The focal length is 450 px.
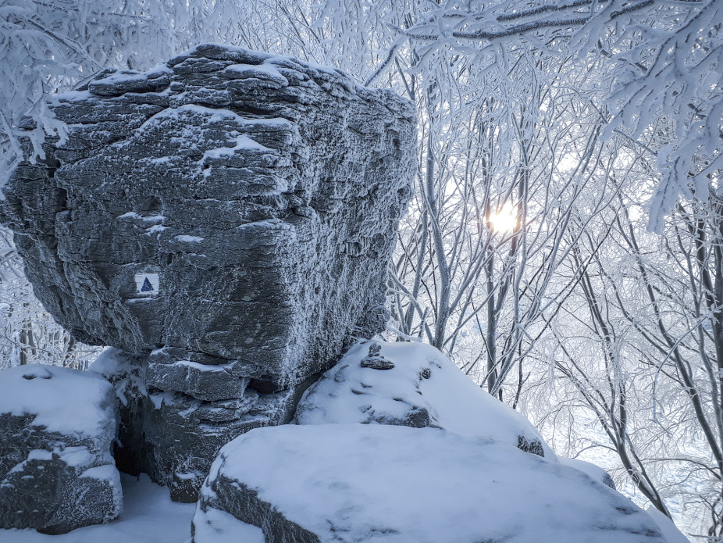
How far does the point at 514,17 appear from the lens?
220cm

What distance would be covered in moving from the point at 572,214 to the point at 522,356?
1668 mm

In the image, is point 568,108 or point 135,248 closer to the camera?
point 135,248

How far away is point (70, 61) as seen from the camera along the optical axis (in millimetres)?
3869

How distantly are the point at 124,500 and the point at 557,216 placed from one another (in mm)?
4762

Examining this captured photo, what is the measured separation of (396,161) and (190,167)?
1.38 m

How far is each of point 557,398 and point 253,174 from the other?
265 inches

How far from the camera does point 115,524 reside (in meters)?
2.33

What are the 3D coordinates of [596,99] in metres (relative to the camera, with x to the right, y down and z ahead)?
(2.65, -1.93, 4.99)

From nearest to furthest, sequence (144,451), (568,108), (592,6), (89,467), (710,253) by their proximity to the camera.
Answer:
(592,6), (89,467), (144,451), (710,253), (568,108)

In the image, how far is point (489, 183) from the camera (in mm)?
4436

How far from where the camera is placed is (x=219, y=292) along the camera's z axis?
2.46 m

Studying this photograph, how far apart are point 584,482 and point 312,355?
1.74 meters

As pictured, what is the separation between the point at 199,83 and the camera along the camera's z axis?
2385 mm

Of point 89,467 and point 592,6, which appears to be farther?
point 89,467

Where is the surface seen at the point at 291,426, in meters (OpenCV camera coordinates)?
(-0.34, 0.76, 2.20)

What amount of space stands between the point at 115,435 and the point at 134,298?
98 centimetres

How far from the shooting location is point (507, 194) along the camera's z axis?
15.6 ft

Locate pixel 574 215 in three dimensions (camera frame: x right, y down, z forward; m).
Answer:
(2.62, -0.69, 5.47)

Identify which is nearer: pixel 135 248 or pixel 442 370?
pixel 135 248

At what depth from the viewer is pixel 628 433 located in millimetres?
5920

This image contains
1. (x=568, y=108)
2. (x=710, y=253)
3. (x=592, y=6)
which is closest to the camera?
(x=592, y=6)

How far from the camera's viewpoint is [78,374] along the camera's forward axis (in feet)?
9.07
